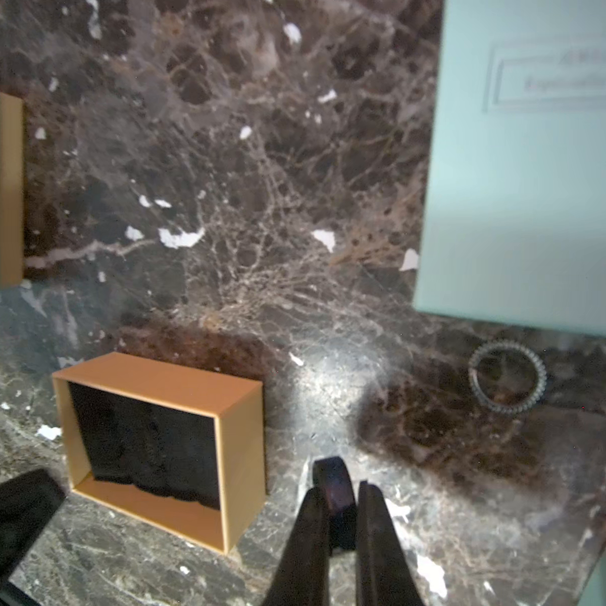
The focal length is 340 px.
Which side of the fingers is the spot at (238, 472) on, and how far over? 3.4 cm to the left.
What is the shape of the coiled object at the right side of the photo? A circular ring
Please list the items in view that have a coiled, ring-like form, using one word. Bracelet
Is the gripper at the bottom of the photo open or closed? The gripper is nearly closed, with its fingers around a small dark object.
